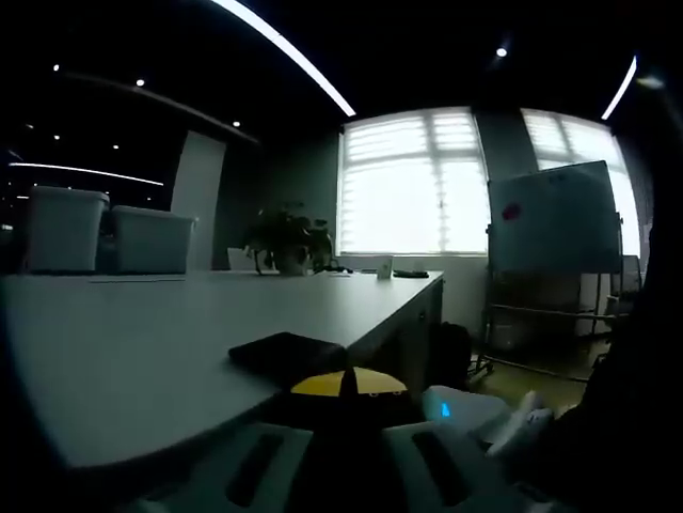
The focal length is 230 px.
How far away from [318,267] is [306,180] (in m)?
1.92

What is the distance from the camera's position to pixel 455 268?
1.86m

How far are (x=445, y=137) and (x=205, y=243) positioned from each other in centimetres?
324.1

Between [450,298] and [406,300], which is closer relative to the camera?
[406,300]

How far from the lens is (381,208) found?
2.24 metres

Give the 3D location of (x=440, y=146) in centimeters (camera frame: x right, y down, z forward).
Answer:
(93.9, -115.4, 195.5)

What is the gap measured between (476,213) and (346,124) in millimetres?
1810

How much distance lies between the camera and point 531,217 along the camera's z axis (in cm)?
100.6

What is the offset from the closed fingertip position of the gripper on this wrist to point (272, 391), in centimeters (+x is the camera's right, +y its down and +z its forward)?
(-3.1, 0.8, -4.0)

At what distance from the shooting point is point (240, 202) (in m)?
3.04

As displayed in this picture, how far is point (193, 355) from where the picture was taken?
10.5 centimetres

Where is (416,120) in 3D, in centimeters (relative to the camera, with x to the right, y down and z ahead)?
(75.9, -154.4, 206.1)

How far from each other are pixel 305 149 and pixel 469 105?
2.06m

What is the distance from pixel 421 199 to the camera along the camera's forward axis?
2055 millimetres

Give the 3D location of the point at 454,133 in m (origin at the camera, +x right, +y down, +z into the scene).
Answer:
(1.098, -1.316, 1.879)

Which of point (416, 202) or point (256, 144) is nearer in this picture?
point (416, 202)

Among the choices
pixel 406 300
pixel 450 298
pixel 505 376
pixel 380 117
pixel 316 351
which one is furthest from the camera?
pixel 380 117

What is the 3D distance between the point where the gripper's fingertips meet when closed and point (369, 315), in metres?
0.11

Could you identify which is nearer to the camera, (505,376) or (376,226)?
(505,376)

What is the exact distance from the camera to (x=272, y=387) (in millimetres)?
89

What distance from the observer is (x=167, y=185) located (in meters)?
2.15

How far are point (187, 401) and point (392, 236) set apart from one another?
2204 millimetres

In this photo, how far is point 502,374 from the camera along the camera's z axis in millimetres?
1167

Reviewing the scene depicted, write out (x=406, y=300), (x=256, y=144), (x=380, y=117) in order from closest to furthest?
(x=406, y=300) → (x=380, y=117) → (x=256, y=144)

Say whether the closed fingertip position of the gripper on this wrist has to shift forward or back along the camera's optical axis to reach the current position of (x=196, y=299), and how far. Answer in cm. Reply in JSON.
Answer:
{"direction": "forward", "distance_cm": 15.5}

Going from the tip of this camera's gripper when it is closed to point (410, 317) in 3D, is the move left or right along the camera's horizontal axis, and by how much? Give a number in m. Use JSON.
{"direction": "right", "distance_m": 0.102}

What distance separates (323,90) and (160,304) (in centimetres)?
227.3
